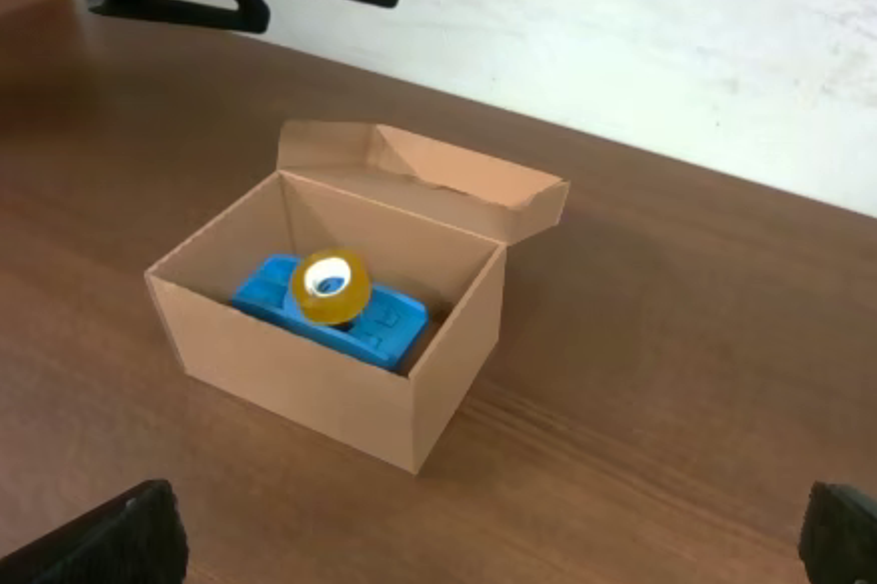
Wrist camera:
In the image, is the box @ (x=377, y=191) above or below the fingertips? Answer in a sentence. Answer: The box @ (x=377, y=191) appears above the fingertips in the image.
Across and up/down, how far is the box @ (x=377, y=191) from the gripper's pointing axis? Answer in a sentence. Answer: Move the gripper 9.8 cm left and 8.0 cm down.
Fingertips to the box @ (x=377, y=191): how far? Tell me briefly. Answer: My estimate: 43.8 cm.
